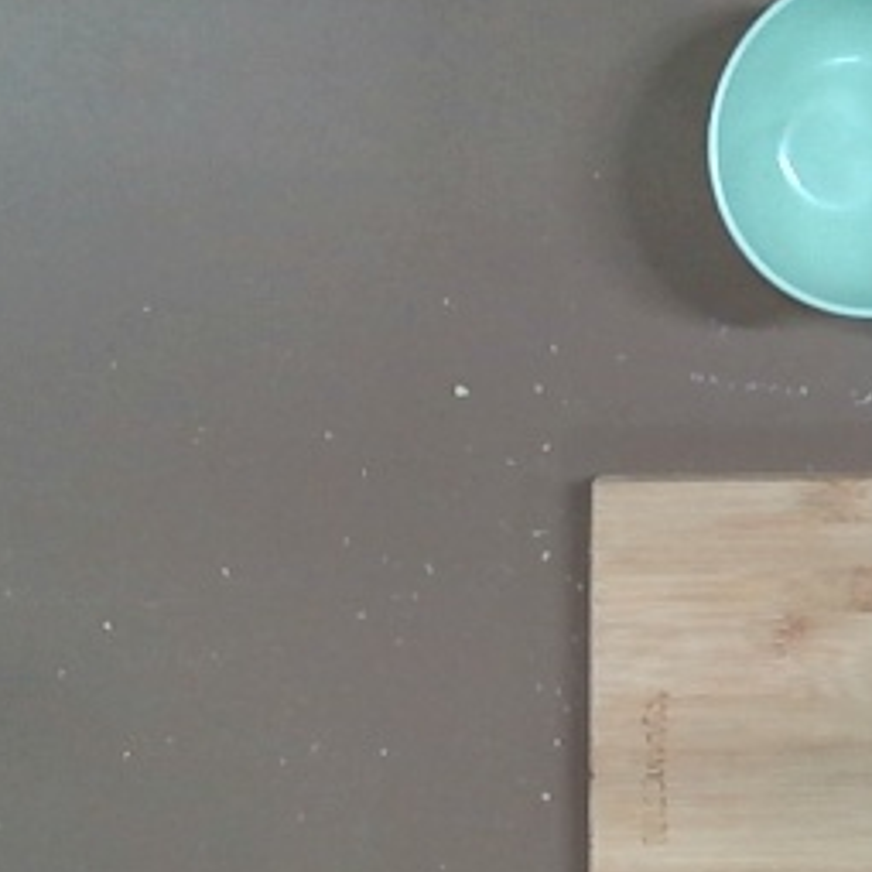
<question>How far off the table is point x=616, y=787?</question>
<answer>approximately 1.5 cm</answer>
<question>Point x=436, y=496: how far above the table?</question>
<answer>approximately 0.0 cm</answer>
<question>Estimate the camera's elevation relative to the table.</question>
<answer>approximately 52.7 cm</answer>
